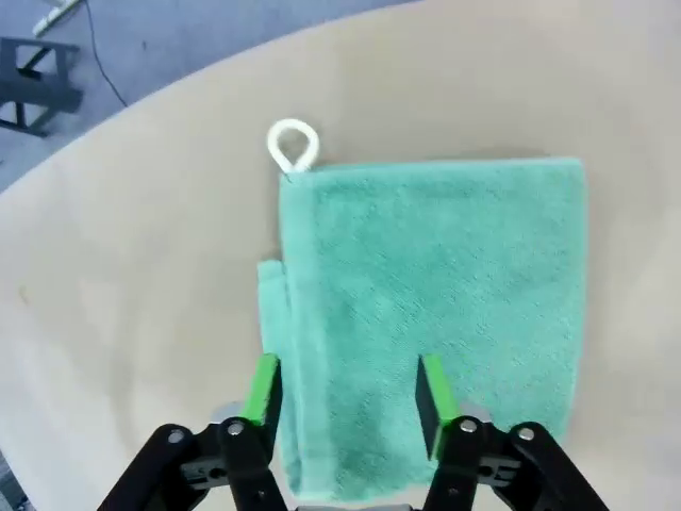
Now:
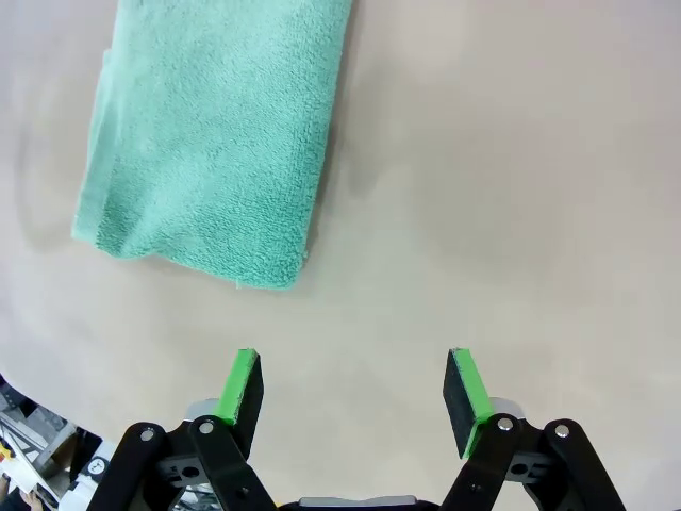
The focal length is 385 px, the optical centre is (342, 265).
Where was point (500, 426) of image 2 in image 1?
on the gripper
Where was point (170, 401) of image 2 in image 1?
out of view
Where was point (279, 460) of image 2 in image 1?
out of view
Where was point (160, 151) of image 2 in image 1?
[399, 385]
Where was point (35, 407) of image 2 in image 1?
out of view
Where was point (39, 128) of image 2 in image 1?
[166, 358]
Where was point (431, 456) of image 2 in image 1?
out of view
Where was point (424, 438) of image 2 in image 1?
out of view
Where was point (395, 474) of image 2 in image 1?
out of view
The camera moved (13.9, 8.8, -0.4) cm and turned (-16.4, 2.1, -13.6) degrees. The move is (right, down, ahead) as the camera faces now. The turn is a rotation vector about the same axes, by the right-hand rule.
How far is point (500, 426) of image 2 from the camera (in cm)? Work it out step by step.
Match in image 1: it moves with the camera, so can't triangulate
Depth ~ 9.4 cm
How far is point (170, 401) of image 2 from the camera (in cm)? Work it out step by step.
Match in image 1: out of view, so can't triangulate
Depth ~ 35.5 cm
